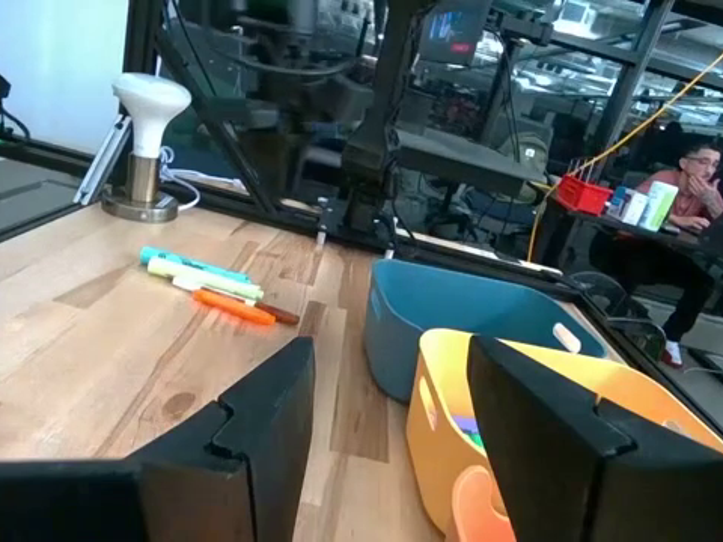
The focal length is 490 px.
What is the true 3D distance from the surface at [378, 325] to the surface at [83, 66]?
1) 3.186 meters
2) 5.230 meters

1

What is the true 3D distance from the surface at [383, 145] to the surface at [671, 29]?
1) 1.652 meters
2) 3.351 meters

2

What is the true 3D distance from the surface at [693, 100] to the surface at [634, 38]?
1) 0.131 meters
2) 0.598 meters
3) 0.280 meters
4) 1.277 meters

2

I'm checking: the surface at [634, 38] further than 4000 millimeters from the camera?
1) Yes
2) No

2

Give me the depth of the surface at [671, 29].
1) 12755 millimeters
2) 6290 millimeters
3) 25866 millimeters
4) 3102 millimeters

4

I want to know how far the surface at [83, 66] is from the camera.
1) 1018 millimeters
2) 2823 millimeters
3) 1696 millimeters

2

